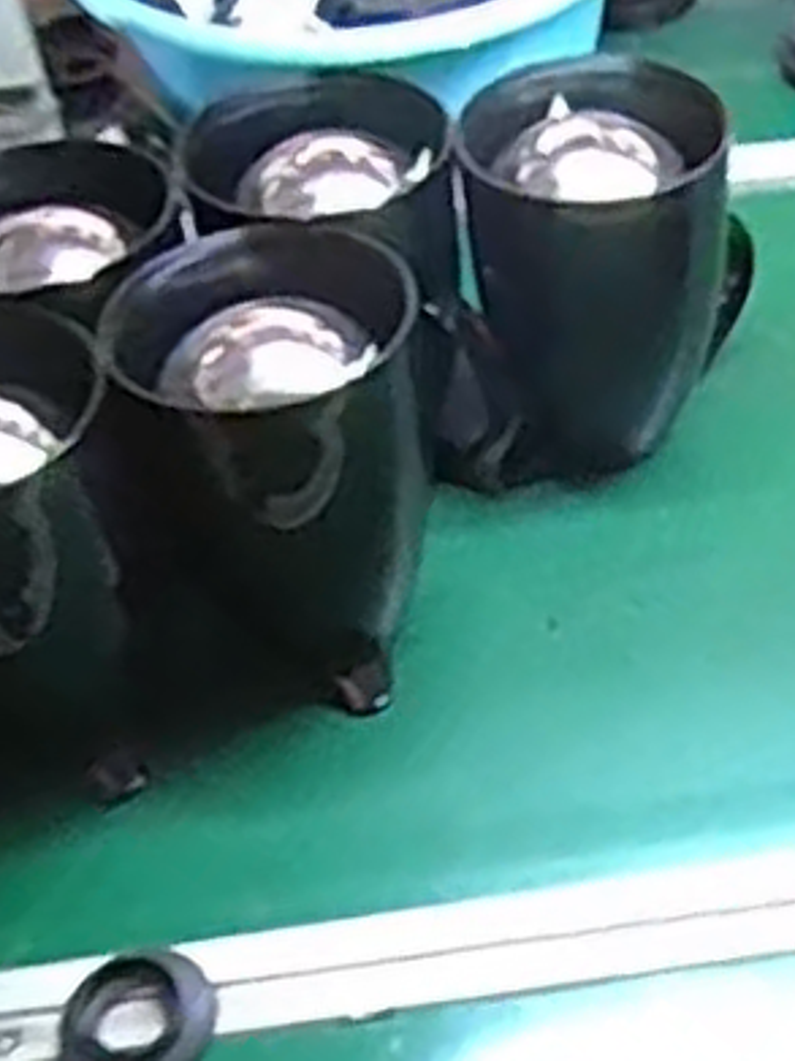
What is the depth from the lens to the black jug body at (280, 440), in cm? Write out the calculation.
Edge pixels: (321, 224), (347, 713)
Real span across the view ≈ 21.3 cm
Span in the image = √((347 - 321)² + (713 - 224)²) = 490 px
Focal length ≈ 1640 px
Distance from the camera = focal length × real span / span in the image = 1640 × 21.3 / 490 = 71.3 cm
